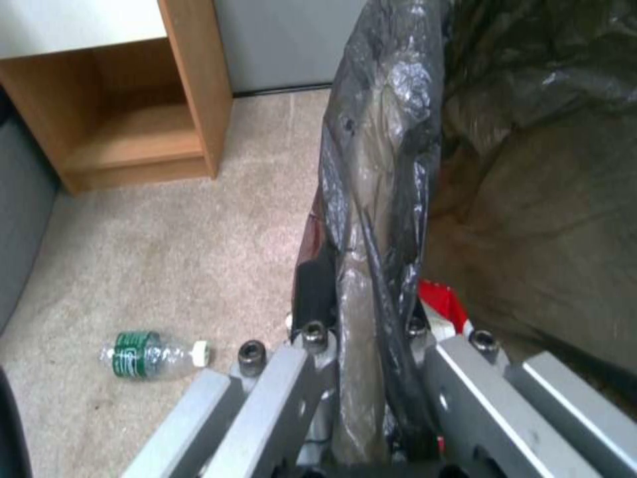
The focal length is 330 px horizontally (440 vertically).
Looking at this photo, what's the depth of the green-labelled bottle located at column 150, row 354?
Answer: 588 millimeters
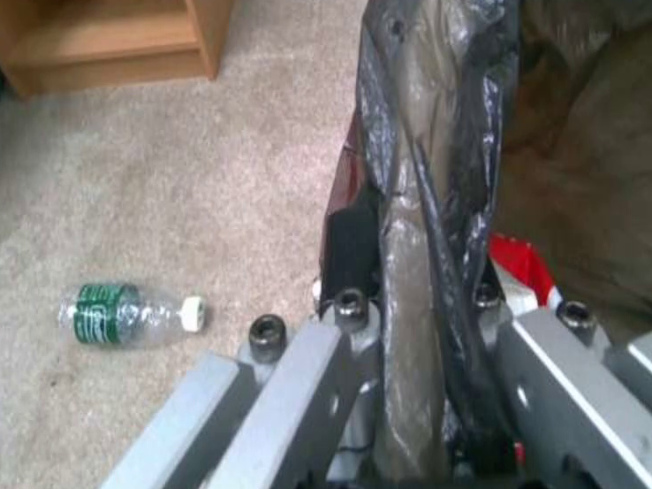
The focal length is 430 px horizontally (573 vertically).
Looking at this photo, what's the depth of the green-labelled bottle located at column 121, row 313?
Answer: 580 millimeters
